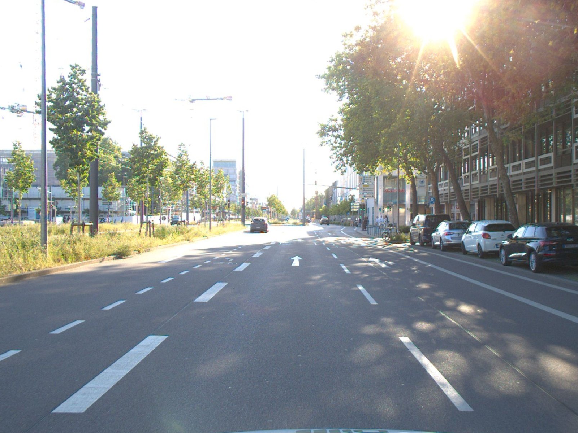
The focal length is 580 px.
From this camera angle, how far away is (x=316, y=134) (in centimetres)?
5180

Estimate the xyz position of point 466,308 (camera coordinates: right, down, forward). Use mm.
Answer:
(3051, 1509, 9916)

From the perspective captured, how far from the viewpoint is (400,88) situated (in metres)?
33.1

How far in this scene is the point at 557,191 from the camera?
38030 millimetres

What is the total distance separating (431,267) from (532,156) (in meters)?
24.5

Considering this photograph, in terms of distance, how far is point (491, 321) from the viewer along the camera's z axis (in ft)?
28.7

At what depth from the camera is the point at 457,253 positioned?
26.3 meters

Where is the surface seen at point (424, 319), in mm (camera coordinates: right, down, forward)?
(2052, 1493, 8789)

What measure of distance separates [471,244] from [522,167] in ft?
62.5

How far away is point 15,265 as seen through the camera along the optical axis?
14465 mm

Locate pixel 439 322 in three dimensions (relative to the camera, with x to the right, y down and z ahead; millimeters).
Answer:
(2216, 1487, 8548)

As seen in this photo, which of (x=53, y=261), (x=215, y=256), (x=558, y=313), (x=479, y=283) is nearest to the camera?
(x=558, y=313)

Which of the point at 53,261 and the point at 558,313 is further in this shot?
the point at 53,261

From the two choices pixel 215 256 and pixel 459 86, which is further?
pixel 459 86

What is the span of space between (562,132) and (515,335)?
3352cm

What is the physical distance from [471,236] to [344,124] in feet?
72.2

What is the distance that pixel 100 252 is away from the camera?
18532mm

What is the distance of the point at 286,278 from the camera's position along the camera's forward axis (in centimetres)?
1433

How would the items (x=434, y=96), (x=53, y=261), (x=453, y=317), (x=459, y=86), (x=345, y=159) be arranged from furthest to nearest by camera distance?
1. (x=345, y=159)
2. (x=459, y=86)
3. (x=434, y=96)
4. (x=53, y=261)
5. (x=453, y=317)

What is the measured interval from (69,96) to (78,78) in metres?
0.70

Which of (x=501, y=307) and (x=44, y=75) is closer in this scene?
(x=501, y=307)

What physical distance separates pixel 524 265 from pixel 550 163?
65.8ft

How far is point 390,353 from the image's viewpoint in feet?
21.6
